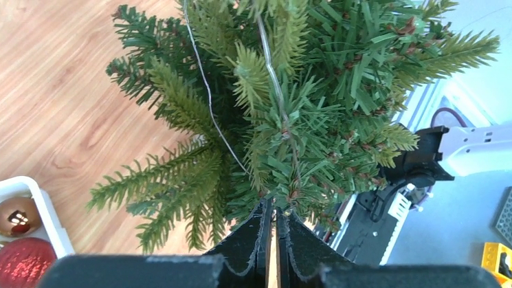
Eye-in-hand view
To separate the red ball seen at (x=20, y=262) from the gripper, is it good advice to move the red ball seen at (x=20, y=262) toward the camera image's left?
Yes.

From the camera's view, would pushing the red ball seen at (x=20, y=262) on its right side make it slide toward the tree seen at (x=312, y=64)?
No.

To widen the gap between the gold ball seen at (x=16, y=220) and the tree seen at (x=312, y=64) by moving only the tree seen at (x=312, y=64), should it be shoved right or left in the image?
Right.

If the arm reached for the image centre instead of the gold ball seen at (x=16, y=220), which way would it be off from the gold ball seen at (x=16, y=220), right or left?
Right.

